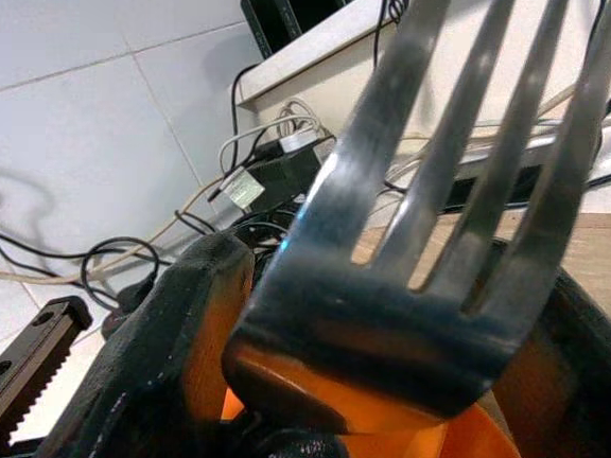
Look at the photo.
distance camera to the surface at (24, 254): 58.0 centimetres.
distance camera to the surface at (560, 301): 6.9 centimetres.
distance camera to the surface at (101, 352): 6.5 centimetres.
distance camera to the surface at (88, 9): 62.4 centimetres.
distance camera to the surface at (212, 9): 72.7 centimetres.
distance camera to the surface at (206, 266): 7.8 centimetres.
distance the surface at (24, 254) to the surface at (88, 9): 36.9 centimetres.
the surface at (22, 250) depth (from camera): 57.8 centimetres.
